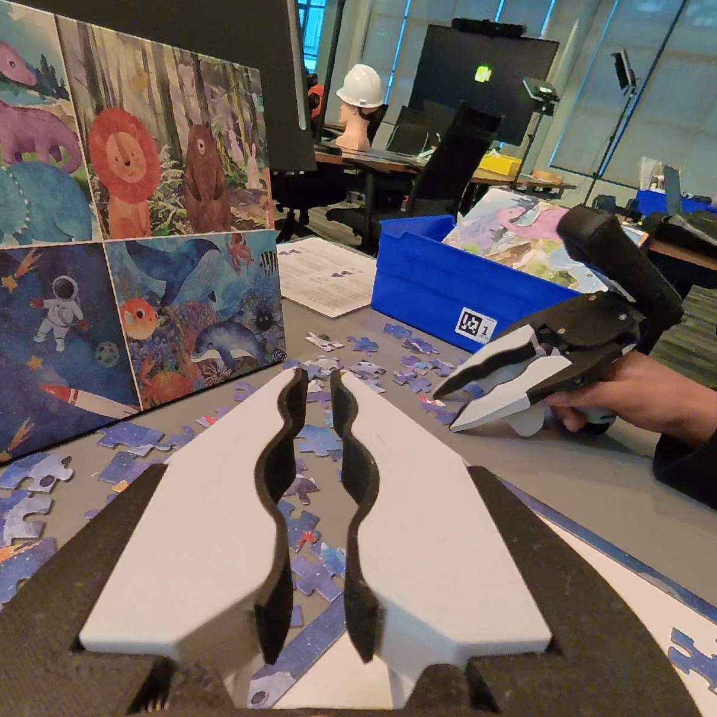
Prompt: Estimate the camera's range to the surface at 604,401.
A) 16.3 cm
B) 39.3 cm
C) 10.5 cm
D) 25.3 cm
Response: B)

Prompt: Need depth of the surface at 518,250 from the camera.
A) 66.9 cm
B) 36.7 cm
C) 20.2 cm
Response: A)

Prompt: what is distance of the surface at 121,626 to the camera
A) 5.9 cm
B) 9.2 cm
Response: A)

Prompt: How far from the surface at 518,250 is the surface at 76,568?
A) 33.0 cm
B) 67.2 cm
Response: B)

